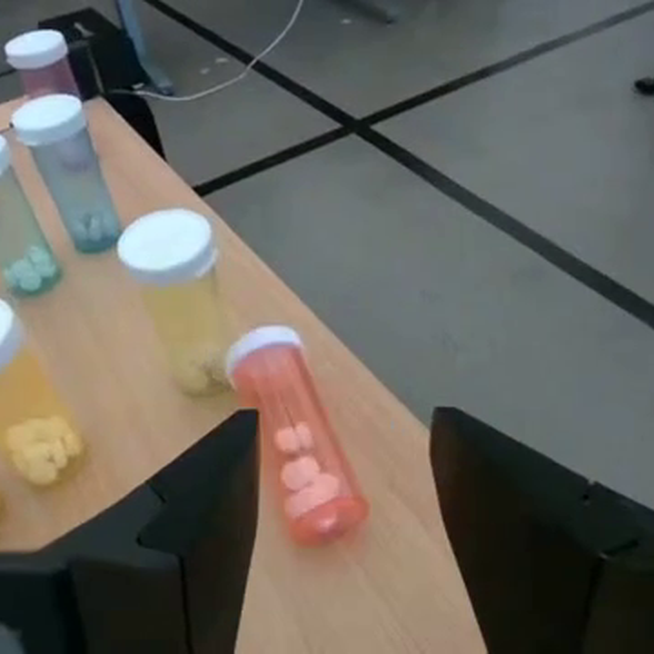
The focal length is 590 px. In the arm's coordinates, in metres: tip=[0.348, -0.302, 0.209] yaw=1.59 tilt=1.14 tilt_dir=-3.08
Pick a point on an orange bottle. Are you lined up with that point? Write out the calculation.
Orange bottle: at (324, 502)
Going straight down, the gripper lands at: (351, 583)
Offset right in the image: about -0.007 m
Offset up in the image: about 0.018 m
Image right, in the arm's axes = (cos(yaw), sin(yaw)) = (cos(1.59), sin(1.59)) = (-0.019, 1.000)
Image up, in the arm's axes = (-sin(yaw), cos(yaw)) = (-1.000, -0.019)
Move = offset right * image right + offset up * image up = -0.007 * (-0.019, 1.000) + 0.018 * (-1.000, -0.019) = (-0.018, -0.007) m
Target = tip + move = (0.348, -0.302) + (-0.018, -0.007) = (0.330, -0.309) m
Length of the move = sqrt((-0.018)^2 + (-0.007)^2) = 0.019 m
Lined up (within 0.02 m)? 0.019 < 0.02, so yes
